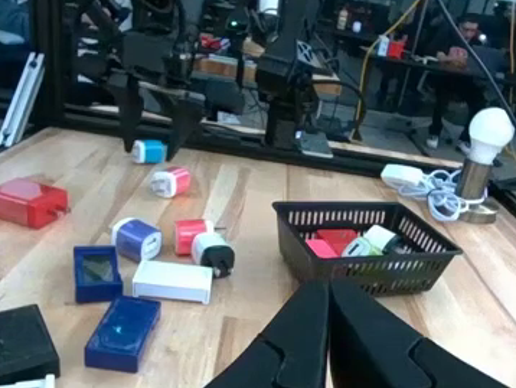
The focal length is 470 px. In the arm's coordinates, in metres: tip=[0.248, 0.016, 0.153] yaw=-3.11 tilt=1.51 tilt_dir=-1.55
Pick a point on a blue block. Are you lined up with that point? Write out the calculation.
Blue block: at (116, 342)
Where the gripper would land if lowered straight down: below the picture
Gap right in the picture ≈ -0.108 m
Gap up in the picture ≈ 0.157 m
Picture right, in the arm's axes = (cos(yaw), sin(yaw)) = (cos(-3.11), sin(-3.11)) = (-1.000, -0.032)
Picture up, in the arm's axes = (-sin(yaw), cos(yaw)) = (0.032, -1.000)
Move = gap right × picture right + gap up × picture up = -0.108 × (-1.000, -0.032) + 0.157 × (0.032, -1.000) = (0.113, -0.154) m
New position = tip + move = (0.248, 0.016) + (0.113, -0.154) = (0.361, -0.138) m
Length of the move = √(0.113² + (-0.154)²) = 0.191 m
Lined up (within 0.02 m)? 0.191 ≥ 0.02, so no
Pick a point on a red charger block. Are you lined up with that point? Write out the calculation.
Red charger block: at (26, 202)
Where the gripper would land if lowered straight down: below the picture
Gap right in the picture ≈ -0.246 m
Gap up in the picture ≈ 0.318 m
Picture right, in the arm's axes = (cos(yaw), sin(yaw)) = (cos(-3.11), sin(-3.11)) = (-1.000, -0.032)
Picture up, in the arm's axes = (-sin(yaw), cos(yaw)) = (0.032, -1.000)
Move = gap right × picture right + gap up × picture up = -0.246 × (-1.000, -0.032) + 0.318 × (0.032, -1.000) = (0.256, -0.310) m
New position = tip + move = (0.248, 0.016) + (0.256, -0.310) = (0.504, -0.294) m
Length of the move = √(0.256² + (-0.310)²) = 0.402 m
Lined up (within 0.02 m)? 0.402 ≥ 0.02, so no
